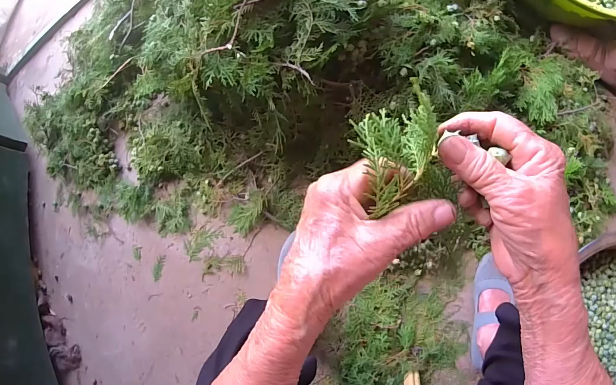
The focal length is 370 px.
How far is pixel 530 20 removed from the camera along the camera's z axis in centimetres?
65.2

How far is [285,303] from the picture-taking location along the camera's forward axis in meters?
0.22

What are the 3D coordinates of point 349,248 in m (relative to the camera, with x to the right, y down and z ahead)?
(0.023, 0.032, 0.207)

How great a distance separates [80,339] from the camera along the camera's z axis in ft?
2.67

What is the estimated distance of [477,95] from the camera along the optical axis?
1.835 feet

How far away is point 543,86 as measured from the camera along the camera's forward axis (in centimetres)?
58.4

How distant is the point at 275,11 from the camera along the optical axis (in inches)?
19.70

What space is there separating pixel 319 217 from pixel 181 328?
2.245 ft

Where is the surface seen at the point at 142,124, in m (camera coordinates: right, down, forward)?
(-0.402, -0.167, 0.810)

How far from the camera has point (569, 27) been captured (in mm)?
621

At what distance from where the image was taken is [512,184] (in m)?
0.18

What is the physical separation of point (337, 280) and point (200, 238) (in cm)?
61.9

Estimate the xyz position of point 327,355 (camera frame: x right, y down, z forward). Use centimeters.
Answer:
(3.3, 32.8, 68.7)

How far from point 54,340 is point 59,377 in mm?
111

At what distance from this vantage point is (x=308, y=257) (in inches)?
8.48
